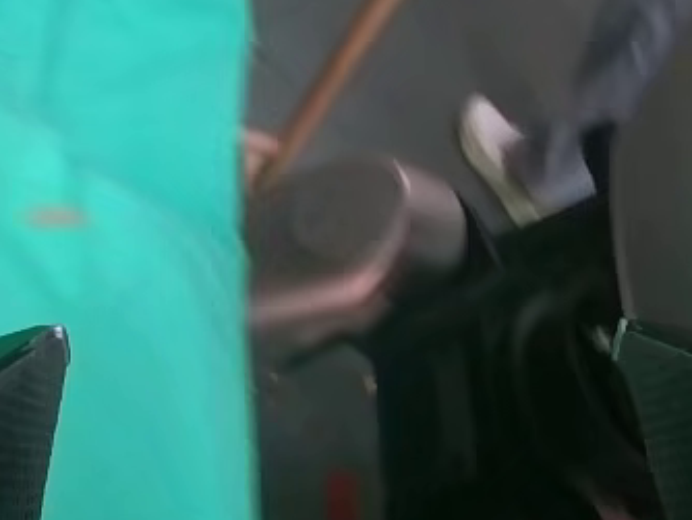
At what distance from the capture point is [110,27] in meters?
0.219

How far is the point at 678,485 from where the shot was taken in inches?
3.79

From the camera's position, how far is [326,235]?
44.0cm

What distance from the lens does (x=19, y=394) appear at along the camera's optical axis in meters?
0.086

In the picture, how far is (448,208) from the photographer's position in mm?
447

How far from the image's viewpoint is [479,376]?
0.371m

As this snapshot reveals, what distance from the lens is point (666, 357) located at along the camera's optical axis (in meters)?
0.100

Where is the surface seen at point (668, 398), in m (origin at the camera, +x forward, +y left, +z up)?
(0.099, -0.038, -0.016)

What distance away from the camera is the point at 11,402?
83 millimetres

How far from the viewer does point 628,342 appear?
111 mm
